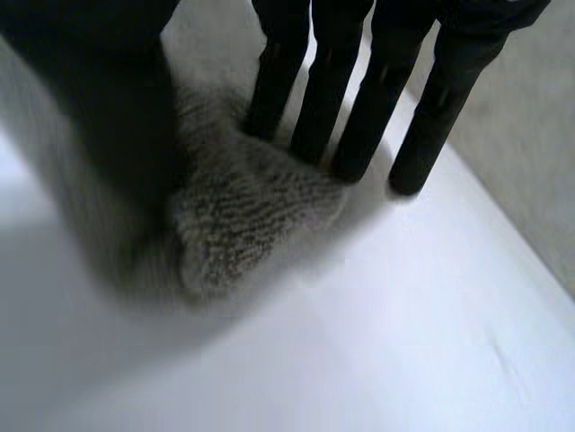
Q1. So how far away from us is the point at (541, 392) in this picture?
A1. Roughly 10.9 inches

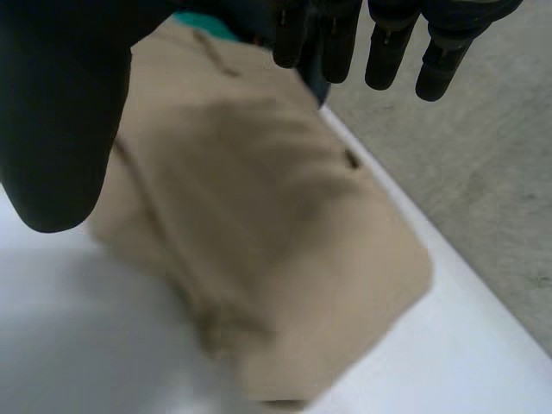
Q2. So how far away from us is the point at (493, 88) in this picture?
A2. Roughly 24.1 inches

